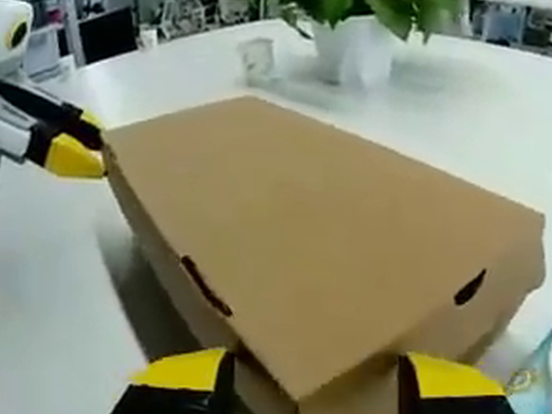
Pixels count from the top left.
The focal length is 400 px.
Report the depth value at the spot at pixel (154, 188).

Estimated at 209 millimeters.

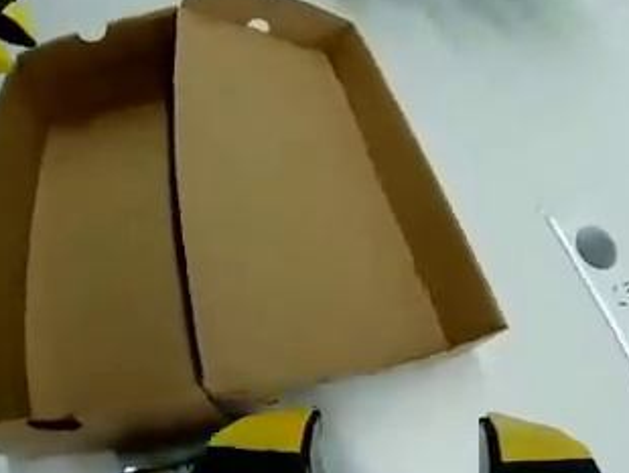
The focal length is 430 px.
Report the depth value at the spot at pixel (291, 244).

Estimated at 226 millimeters.

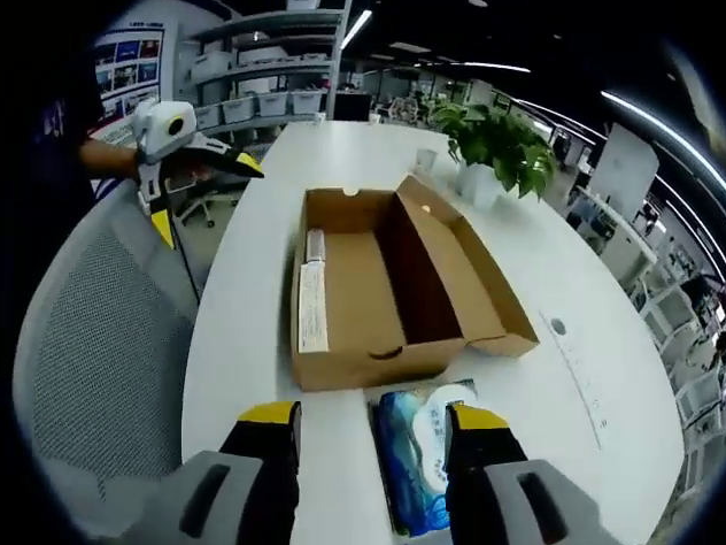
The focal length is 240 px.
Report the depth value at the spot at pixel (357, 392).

Estimated at 242 millimeters.

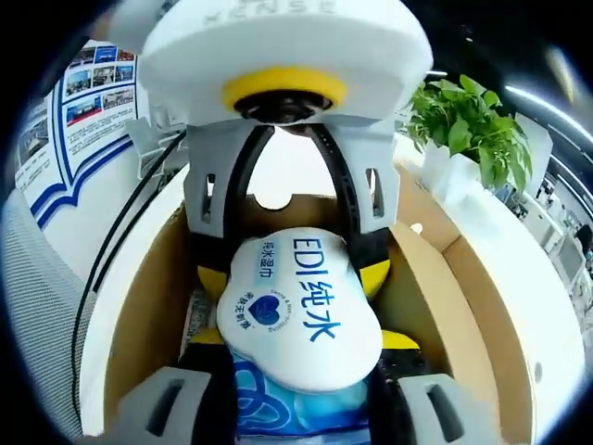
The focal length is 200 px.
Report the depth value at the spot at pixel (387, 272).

Estimated at 116 millimeters.

